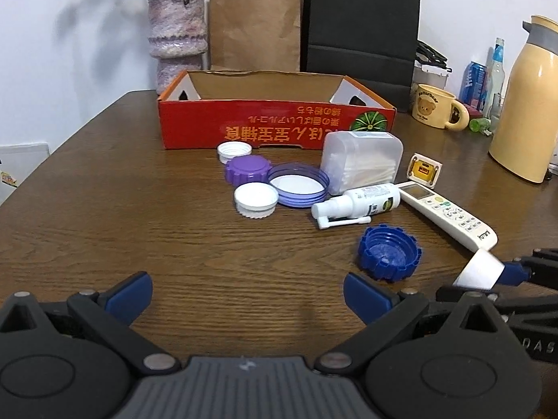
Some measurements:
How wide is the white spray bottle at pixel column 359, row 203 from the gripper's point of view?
It's about 3.3 cm across.
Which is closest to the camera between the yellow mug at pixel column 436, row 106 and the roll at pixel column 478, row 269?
The roll is nearer the lens.
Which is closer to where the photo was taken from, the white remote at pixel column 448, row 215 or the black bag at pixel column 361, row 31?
Pretty sure it's the white remote.
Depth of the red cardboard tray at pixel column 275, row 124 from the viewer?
That's 39.0 cm.
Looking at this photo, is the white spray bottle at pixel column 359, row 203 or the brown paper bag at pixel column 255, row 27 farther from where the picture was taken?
That would be the brown paper bag.
